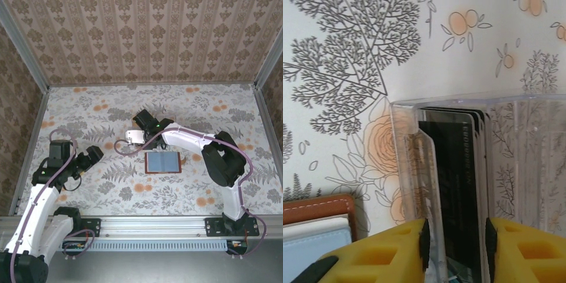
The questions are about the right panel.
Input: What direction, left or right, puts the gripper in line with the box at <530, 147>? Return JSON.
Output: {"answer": "right"}
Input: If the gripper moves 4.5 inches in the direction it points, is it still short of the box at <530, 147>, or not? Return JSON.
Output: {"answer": false}
